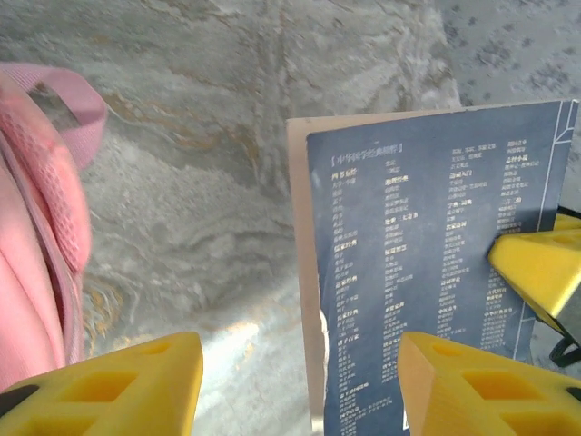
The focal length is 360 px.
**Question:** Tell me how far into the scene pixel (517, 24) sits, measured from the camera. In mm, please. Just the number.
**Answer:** 507

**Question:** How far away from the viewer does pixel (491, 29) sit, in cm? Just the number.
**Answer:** 53.1

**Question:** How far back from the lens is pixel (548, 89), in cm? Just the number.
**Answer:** 51.2

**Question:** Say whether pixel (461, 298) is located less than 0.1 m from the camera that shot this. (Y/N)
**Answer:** N.

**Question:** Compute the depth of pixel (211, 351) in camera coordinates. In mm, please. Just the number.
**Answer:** 271

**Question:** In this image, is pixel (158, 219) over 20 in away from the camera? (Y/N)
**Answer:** N.

